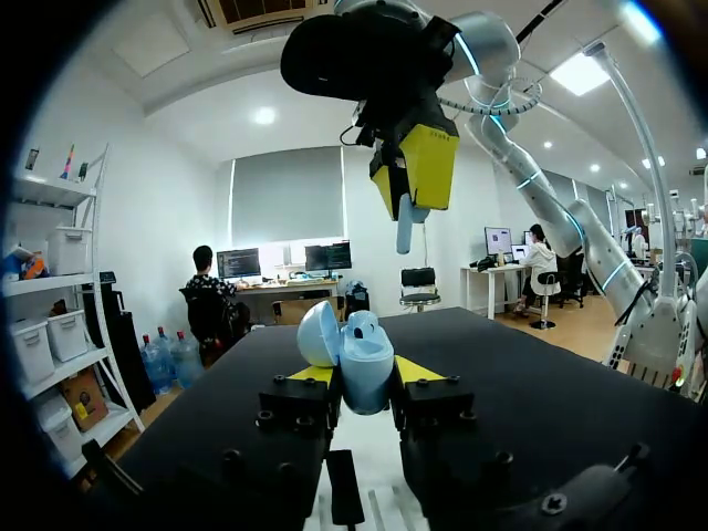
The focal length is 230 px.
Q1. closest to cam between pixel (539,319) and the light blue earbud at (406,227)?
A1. I'd say the light blue earbud at (406,227).

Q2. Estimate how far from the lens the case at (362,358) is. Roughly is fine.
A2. I'd say 0.1 meters.

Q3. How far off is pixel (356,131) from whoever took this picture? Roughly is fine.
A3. Somewhere near 2.5 meters.

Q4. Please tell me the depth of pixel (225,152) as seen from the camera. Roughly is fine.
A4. Pixel (225,152) sits about 2.4 meters away.

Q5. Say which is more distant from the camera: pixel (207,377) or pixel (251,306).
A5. Pixel (251,306), by depth.

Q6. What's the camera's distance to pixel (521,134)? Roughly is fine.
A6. About 2.1 meters.

